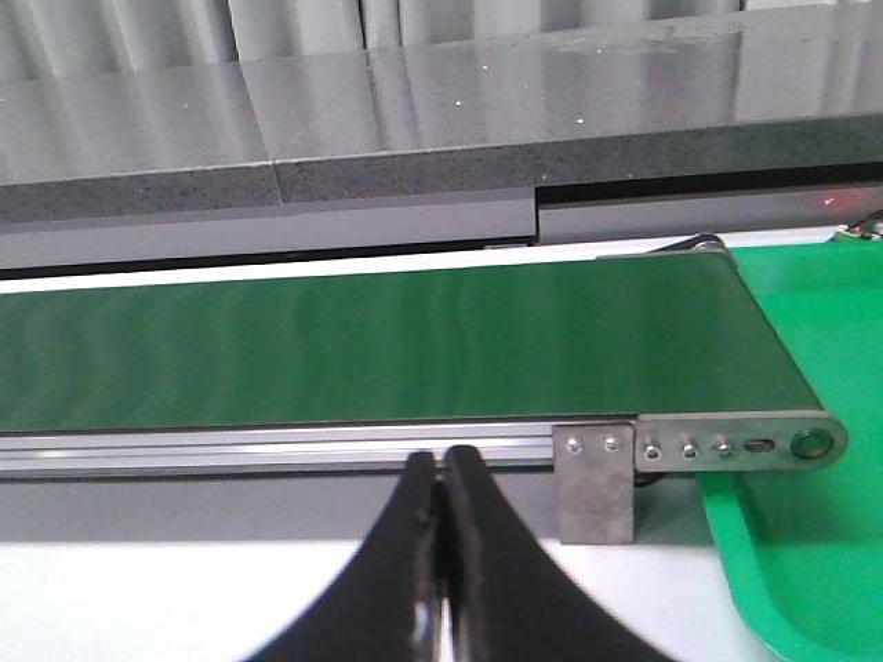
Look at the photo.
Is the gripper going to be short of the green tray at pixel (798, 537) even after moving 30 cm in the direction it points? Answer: Nope
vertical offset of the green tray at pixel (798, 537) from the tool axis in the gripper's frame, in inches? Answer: 5 in down
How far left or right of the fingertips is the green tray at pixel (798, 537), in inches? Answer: 6 in to the right
